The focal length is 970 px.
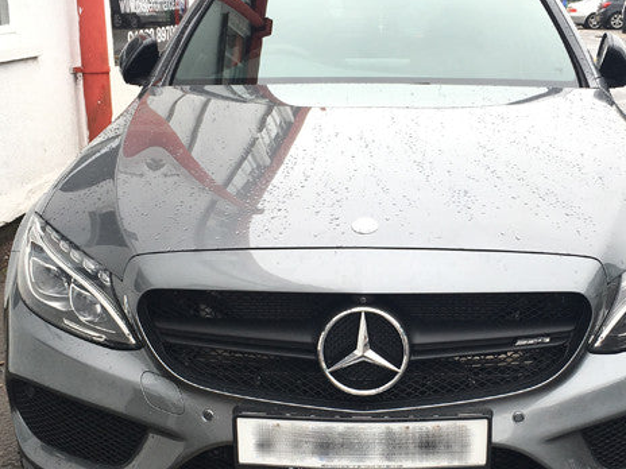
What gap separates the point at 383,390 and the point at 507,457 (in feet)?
1.03

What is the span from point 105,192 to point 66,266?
270mm

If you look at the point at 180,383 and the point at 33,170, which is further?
the point at 33,170

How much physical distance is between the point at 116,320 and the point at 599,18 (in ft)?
115

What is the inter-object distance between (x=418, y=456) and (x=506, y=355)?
0.95 feet

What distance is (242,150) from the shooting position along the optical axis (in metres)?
2.62

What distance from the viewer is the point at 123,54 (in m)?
3.67

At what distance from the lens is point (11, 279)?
2.44 m

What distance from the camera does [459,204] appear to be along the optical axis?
7.42 feet

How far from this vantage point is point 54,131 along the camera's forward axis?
20.1 feet

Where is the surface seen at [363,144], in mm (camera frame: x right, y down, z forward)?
(137, -243, 2623)

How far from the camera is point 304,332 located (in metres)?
2.08

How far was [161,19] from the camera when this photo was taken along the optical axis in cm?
904

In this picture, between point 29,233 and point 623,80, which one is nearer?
point 29,233

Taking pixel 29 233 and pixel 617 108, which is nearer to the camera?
pixel 29 233

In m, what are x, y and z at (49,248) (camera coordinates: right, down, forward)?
(-0.62, 0.03, 2.32)

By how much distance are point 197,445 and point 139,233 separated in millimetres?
496

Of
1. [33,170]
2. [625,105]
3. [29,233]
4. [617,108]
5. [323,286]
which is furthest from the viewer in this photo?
[625,105]

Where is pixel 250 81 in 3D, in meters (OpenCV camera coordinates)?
(-0.22, -0.53, 3.35)

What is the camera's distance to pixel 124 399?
83.3 inches

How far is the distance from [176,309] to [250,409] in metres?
0.28

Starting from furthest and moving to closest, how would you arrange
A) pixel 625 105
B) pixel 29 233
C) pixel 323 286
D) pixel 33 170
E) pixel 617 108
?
pixel 625 105 > pixel 33 170 > pixel 617 108 > pixel 29 233 > pixel 323 286

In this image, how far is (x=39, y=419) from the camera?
2.28 metres
